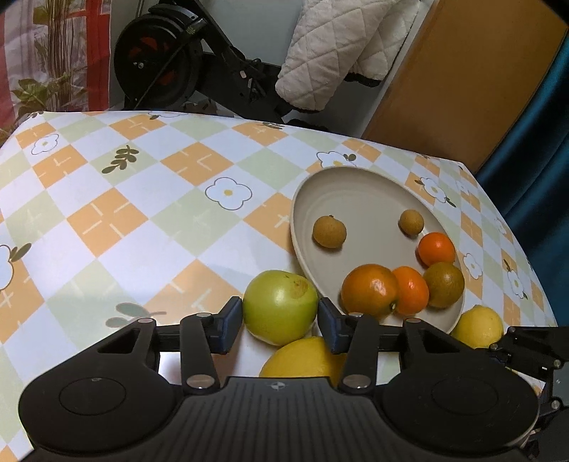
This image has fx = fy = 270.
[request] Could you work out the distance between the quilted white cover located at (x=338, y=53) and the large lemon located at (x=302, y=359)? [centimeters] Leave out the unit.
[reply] 69.5
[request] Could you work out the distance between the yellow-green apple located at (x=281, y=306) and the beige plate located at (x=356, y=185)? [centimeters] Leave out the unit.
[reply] 19.4
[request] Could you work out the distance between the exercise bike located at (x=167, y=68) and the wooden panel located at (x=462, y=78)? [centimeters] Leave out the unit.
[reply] 102.0
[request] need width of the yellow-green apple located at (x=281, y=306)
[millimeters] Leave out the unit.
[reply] 43
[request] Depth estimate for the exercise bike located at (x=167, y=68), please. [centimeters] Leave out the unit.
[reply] 83.7
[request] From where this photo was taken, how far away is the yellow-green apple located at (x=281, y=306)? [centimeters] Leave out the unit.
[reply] 13.7
